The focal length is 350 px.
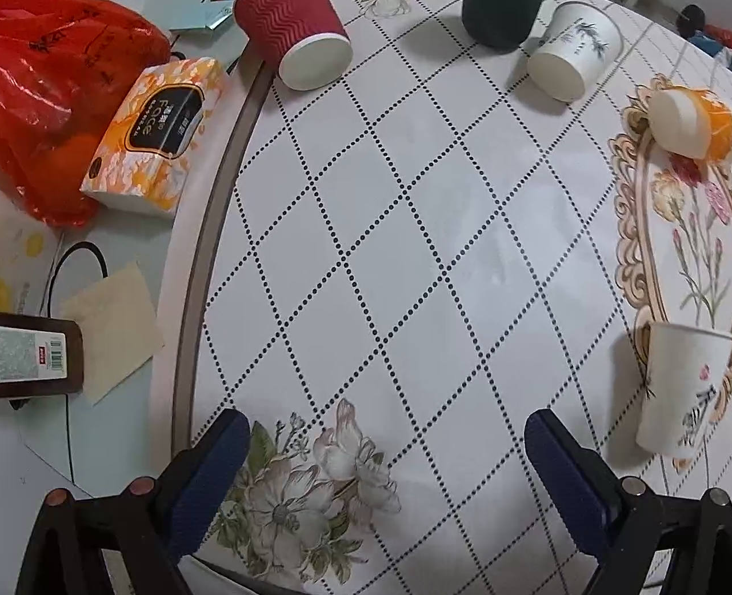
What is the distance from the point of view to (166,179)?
22.6 centimetres

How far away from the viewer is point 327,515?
0.213 metres

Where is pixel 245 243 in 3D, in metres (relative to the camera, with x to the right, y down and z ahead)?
(-0.090, -0.040, 0.247)

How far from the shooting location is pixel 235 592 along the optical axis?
20.3 centimetres

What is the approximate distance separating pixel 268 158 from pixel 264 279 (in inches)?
3.86

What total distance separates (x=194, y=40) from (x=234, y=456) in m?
0.444

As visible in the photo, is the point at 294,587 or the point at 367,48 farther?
the point at 367,48

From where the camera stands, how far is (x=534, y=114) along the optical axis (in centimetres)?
23.7

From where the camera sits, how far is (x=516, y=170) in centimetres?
23.2

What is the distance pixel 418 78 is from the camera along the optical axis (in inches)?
9.94

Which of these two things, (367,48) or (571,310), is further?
(367,48)

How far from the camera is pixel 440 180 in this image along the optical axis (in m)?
0.237

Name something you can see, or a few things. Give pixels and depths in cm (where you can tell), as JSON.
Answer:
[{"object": "white bamboo-print cup", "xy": [575, 51], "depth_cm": 18.4}, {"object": "glass table", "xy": [121, 442]}, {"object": "tissue pack", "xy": [155, 137], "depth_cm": 21.2}, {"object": "dark sauce bottle", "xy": [9, 360]}, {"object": "black cable", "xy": [102, 260]}, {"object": "orange cup", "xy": [695, 120]}]

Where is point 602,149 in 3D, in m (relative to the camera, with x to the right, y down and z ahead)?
(0.197, -0.128, 0.226)

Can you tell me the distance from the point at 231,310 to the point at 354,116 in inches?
6.95

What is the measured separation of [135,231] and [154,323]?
91mm

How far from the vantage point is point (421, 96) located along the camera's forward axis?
0.818 ft

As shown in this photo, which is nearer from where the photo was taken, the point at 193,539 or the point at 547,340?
the point at 193,539
